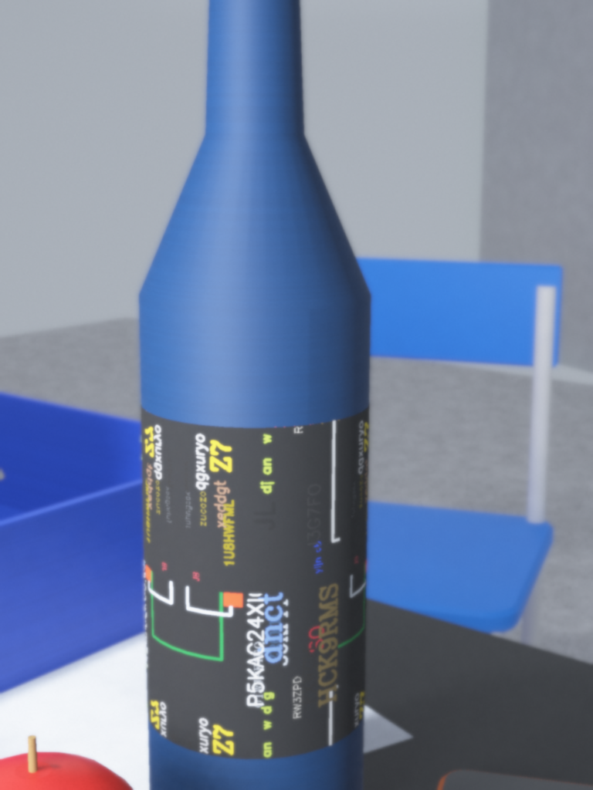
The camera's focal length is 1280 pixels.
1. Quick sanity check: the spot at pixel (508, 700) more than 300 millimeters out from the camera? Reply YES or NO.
YES.
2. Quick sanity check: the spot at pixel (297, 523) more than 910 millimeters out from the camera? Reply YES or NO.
NO.
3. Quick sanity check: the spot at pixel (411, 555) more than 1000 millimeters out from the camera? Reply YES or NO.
YES.
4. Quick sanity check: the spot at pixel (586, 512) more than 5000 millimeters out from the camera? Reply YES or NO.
NO.
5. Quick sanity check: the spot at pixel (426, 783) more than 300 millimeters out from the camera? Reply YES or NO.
YES.
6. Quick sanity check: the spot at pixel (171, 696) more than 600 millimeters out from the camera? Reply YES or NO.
NO.
